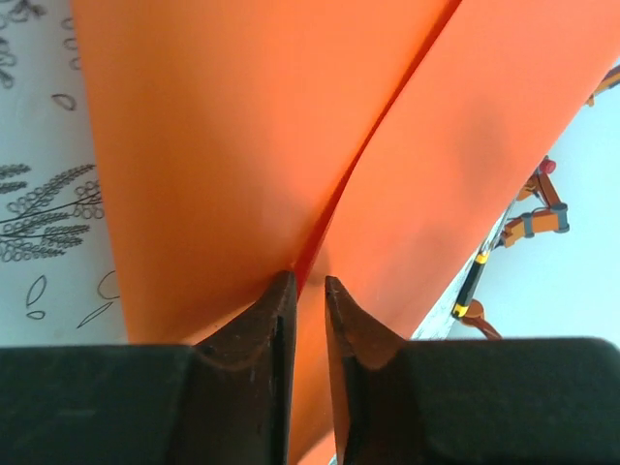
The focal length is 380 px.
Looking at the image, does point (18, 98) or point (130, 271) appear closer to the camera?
point (18, 98)

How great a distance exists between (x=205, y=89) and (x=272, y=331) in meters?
0.06

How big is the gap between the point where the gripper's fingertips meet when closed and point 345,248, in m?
0.03

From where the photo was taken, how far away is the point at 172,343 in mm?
120

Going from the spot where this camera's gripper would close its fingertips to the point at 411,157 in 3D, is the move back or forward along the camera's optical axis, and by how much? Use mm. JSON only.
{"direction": "forward", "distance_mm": 22}

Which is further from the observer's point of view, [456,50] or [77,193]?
[456,50]

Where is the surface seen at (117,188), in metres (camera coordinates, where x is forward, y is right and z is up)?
(0.089, -0.044, 0.011)

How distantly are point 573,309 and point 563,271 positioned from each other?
0.07m

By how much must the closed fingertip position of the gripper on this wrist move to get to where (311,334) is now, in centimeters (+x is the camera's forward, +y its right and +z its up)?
(2.1, 0.1, -2.7)

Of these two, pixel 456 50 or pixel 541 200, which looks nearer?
pixel 456 50

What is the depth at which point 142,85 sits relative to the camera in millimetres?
81

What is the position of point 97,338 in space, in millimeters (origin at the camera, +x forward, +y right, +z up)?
(105, -58, -29)

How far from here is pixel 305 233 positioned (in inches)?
5.71

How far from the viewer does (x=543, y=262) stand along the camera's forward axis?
2.299 ft

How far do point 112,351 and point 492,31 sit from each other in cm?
19.9

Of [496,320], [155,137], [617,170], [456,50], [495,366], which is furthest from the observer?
[496,320]

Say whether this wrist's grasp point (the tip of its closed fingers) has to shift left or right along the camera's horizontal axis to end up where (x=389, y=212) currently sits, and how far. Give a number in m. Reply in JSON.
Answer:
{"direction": "right", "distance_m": 0.038}

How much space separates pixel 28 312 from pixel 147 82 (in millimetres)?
59

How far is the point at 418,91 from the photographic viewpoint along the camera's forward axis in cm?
15.8

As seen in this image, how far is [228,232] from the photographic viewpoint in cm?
11.7

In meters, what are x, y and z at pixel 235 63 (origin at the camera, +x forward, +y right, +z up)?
(0.095, -0.018, 0.043)

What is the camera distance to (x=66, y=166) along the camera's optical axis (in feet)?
0.26

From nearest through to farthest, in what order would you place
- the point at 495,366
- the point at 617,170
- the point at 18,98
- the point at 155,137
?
the point at 495,366, the point at 18,98, the point at 155,137, the point at 617,170

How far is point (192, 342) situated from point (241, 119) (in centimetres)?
7.4

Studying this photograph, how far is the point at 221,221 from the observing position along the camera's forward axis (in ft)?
0.37

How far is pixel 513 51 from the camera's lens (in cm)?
18.7

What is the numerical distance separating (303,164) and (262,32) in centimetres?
4.4
